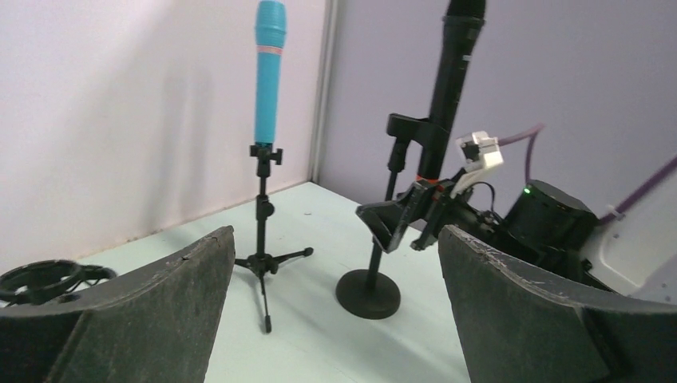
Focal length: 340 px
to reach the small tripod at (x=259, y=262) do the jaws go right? Nope
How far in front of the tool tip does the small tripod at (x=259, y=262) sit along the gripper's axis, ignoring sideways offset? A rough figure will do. 19 centimeters
